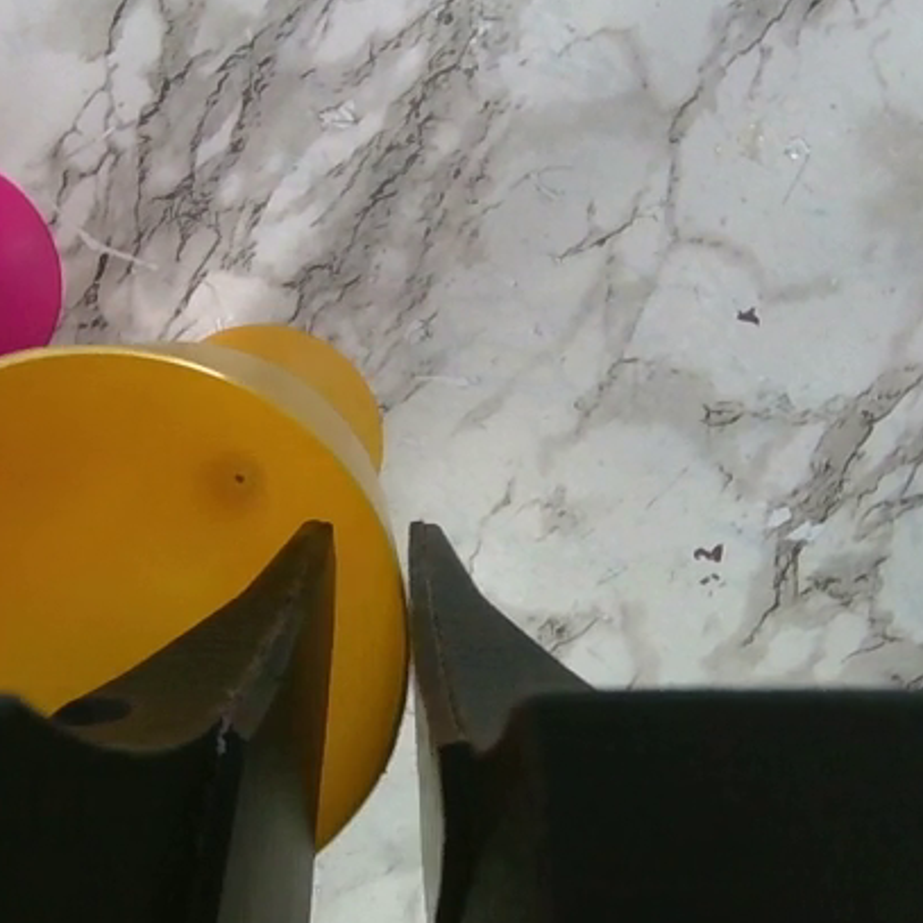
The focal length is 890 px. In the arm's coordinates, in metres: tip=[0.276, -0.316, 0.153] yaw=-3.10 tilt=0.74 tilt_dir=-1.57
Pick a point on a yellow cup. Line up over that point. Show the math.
Yellow cup: pixel (60, 506)
Where the gripper would land: (375, 434)
Gap right in the image ≈ -0.050 m
Gap up in the image ≈ 0.007 m (measured parallel to the ground, though from here the point appears below the landing spot)
Image right, in the arm's axes = (cos(yaw), sin(yaw)) = (cos(-3.10), sin(-3.10)) = (-0.999, -0.042)
Image up, in the arm's axes = (-sin(yaw), cos(yaw)) = (0.042, -0.999)
Move = gap right × image right + gap up × image up = -0.050 × (-0.999, -0.042) + 0.007 × (0.042, -0.999) = (0.050, -0.005) m
Goal = tip + move = (0.276, -0.316) + (0.050, -0.005) = (0.326, -0.321) m
Length of the move = √(0.050² + (-0.005)²) = 0.050 m
Lined up to begin with (within 0.02 m)? 0.050 ≥ 0.02, so no
